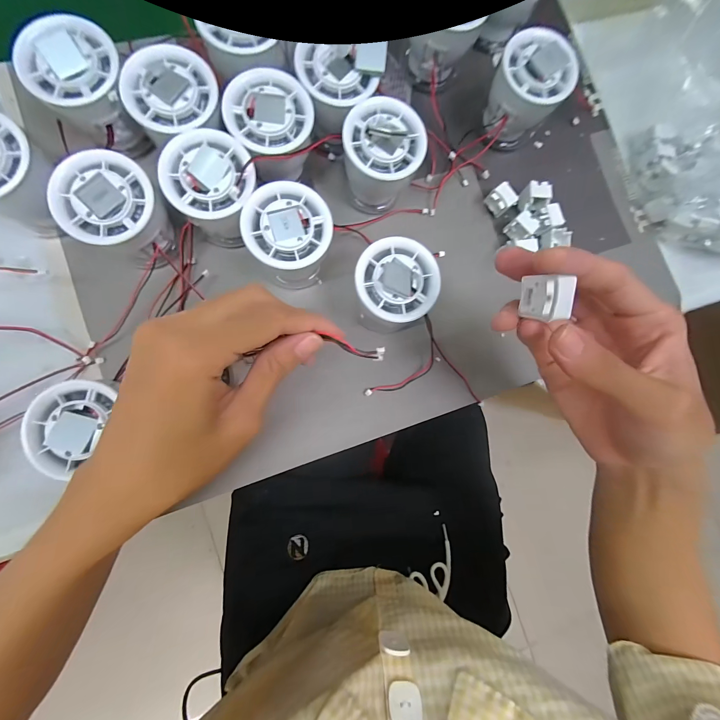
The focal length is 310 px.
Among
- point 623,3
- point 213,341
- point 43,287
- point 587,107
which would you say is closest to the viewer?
point 213,341

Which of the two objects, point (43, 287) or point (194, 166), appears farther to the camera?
point (43, 287)

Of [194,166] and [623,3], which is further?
[623,3]

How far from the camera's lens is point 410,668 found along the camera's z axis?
8.38 inches

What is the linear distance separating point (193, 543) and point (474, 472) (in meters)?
0.434

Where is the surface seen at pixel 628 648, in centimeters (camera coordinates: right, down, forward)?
(21.1, 22.7, 24.5)

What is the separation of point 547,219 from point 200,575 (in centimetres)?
60.5

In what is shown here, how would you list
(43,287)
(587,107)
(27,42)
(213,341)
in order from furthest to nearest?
1. (587,107)
2. (43,287)
3. (27,42)
4. (213,341)

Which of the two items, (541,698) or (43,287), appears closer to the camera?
(541,698)

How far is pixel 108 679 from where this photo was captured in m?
0.362

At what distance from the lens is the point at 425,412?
0.260 meters

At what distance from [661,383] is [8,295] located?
41.0cm

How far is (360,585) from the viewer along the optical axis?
0.348 meters

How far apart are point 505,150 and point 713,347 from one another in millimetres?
985

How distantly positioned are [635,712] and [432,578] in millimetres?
181

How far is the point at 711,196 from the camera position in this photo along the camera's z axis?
0.883 feet

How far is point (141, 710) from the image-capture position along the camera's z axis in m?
0.373

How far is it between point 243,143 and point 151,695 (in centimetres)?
60.7

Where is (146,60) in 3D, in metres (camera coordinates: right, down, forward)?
(-0.135, -0.189, 0.196)

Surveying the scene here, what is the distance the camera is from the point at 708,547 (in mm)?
1038

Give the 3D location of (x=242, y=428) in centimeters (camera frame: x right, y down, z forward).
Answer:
(-5.6, 3.2, 14.9)

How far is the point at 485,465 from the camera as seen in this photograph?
518 millimetres

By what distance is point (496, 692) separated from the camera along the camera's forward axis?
195mm
